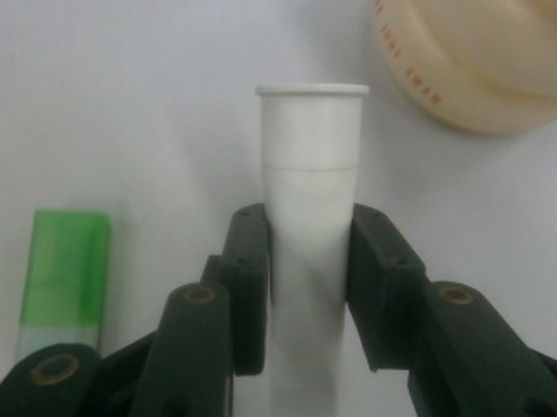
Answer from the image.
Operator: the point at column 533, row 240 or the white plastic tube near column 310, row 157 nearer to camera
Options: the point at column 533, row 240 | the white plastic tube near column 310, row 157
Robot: the white plastic tube near column 310, row 157
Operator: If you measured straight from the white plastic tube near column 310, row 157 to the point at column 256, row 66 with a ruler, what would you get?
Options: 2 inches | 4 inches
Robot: 4 inches
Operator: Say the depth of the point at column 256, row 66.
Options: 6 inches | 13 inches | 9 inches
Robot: 6 inches
